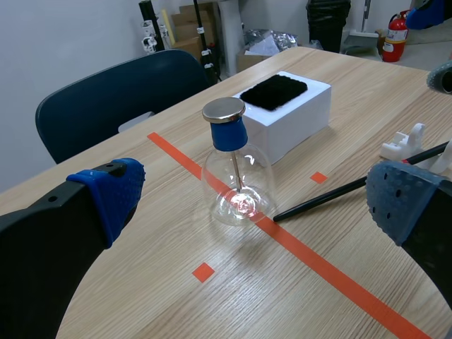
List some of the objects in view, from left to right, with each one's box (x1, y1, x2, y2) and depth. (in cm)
1. dark blue chair: [35, 49, 209, 163], 65.1 cm
2. white plastic holder: [141, 36, 157, 55], 169.1 cm
3. white plastic holder: [142, 20, 155, 37], 169.0 cm
4. white plastic holder: [159, 24, 169, 37], 197.1 cm
5. cardboard box: [172, 11, 215, 45], 226.3 cm
6. cardboard box: [173, 37, 203, 61], 227.5 cm
7. black tripod: [194, 0, 221, 85], 199.2 cm
8. clear glass bottle: [201, 97, 275, 226], 32.8 cm
9. cardboard box: [237, 49, 270, 73], 221.8 cm
10. white box: [243, 71, 331, 165], 42.0 cm
11. black trash bin: [307, 0, 351, 52], 203.7 cm
12. white plastic holder: [380, 123, 452, 174], 40.1 cm
13. red fire extinguisher: [383, 11, 409, 62], 235.4 cm

